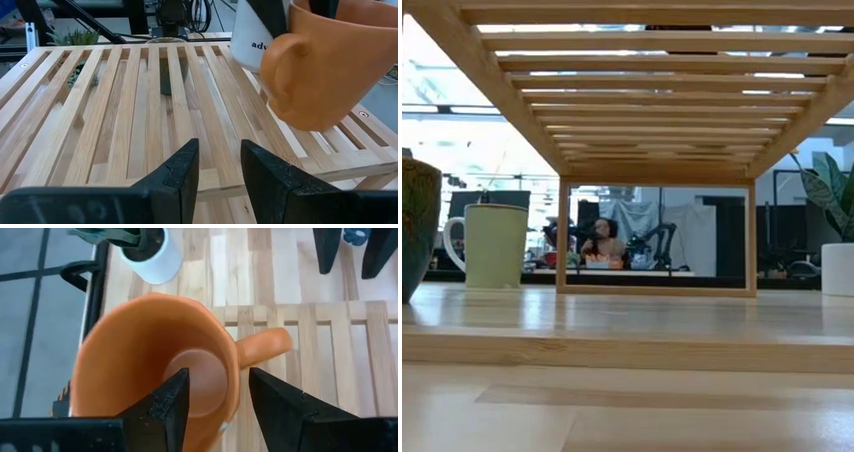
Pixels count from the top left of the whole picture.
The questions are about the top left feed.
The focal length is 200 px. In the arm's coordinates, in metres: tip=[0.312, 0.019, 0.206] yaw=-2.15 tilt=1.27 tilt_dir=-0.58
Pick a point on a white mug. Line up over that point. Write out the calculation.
White mug: pixel (252, 33)
Where the gripper would land: (212, 204)
Offset right in the picture ≈ 0.050 m
Offset up in the picture ≈ 0.163 m
Picture right, in the arm's axes = (cos(yaw), sin(yaw)) = (cos(-2.15), sin(-2.15)) = (-0.547, -0.837)
Picture up, in the arm's axes = (-sin(yaw), cos(yaw)) = (0.837, -0.547)
Move = offset right * picture right + offset up * picture up = 0.050 * (-0.547, -0.837) + 0.163 * (0.837, -0.547) = (0.109, -0.131) m
New position = tip + move = (0.312, 0.019) + (0.109, -0.131) = (0.421, -0.112) m
Length of the move = sqrt(0.109^2 + (-0.131)^2) = 0.170 m
Lined up before the move (within 0.02 m)? 0.170 >= 0.02, so no
